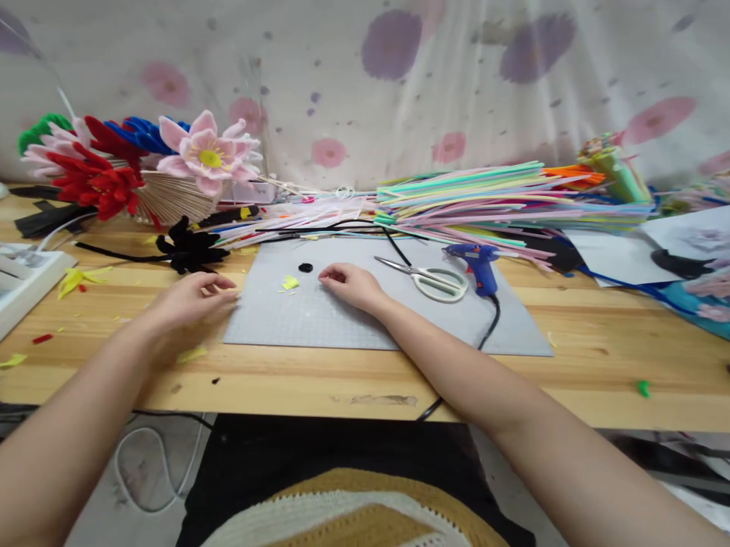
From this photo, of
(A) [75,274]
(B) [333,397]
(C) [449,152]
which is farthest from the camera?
(C) [449,152]

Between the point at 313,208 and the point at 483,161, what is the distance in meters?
0.400

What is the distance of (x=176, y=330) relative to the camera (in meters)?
0.297

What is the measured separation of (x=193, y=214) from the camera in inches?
16.88

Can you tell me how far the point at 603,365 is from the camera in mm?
386

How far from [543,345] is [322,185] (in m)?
0.592

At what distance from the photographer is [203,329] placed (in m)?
0.309

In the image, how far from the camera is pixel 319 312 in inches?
13.98

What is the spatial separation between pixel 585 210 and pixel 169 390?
0.721 m

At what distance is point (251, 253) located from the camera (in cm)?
43.0

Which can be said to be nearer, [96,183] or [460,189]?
[96,183]

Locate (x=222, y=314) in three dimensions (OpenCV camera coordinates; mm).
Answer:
(-212, 80, 329)

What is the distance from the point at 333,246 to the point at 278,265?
0.400ft

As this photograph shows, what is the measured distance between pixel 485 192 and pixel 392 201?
16.9 cm

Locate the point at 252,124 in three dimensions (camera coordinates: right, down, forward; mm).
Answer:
(-221, -387, 442)

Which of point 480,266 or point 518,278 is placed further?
point 518,278

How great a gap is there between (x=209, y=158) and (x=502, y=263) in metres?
0.553

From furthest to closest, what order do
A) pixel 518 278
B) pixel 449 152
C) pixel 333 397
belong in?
pixel 449 152, pixel 518 278, pixel 333 397

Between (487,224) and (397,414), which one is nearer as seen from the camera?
(397,414)

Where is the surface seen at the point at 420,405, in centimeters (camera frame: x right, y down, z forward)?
(6.0, 20.3, 29.3)

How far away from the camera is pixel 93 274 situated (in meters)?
0.339

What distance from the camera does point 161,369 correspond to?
0.264 m

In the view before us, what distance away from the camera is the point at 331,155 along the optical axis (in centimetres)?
52.8
